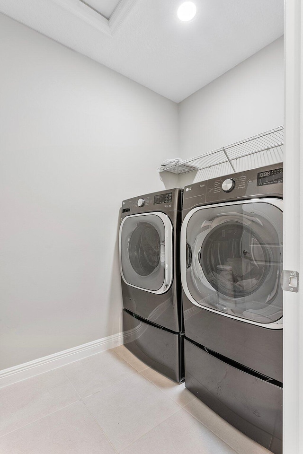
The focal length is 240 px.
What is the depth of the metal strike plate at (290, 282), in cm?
68.8
